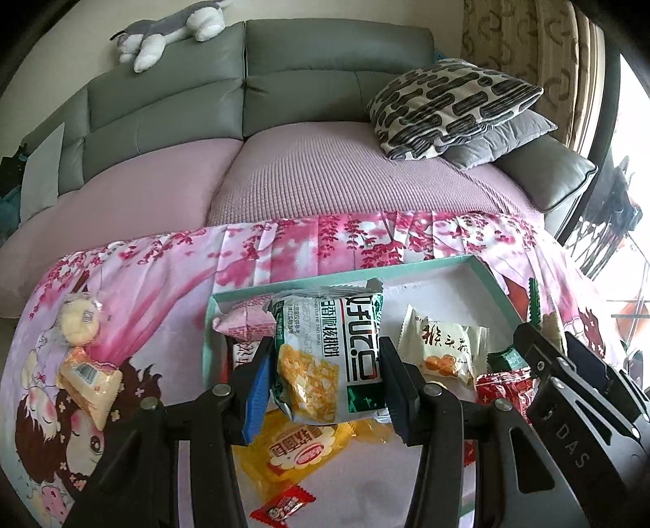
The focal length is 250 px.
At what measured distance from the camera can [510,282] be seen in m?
0.265

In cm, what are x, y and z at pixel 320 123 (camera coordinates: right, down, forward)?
(-1.1, -50.4, 69.2)

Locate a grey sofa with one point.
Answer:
[325,61]

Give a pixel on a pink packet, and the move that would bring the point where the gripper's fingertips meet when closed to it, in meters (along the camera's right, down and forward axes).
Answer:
(243, 322), offset (-0.060, -0.003, 0.047)

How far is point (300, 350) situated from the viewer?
0.101m

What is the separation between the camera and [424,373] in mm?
183

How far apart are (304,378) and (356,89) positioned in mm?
906

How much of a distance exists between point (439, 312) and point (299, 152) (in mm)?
443

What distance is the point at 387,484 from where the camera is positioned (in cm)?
13.4

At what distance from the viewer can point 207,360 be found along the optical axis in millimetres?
177

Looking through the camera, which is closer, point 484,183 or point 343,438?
point 343,438

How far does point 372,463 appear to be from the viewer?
14.7 centimetres

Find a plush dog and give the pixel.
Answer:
[170, 24]

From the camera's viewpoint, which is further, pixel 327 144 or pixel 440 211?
pixel 327 144

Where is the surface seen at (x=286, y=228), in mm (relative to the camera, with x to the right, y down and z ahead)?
(-49, -67, 321)

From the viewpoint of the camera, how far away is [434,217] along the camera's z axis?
0.349 meters

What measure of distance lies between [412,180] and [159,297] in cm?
44.2

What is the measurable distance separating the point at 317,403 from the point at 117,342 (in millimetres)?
256

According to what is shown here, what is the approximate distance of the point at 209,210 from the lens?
437 millimetres

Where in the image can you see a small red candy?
(282, 505)

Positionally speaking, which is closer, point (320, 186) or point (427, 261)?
point (427, 261)

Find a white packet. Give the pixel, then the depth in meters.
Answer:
[440, 353], 0.184 meters

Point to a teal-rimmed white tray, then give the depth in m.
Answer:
[427, 269], 0.253 m
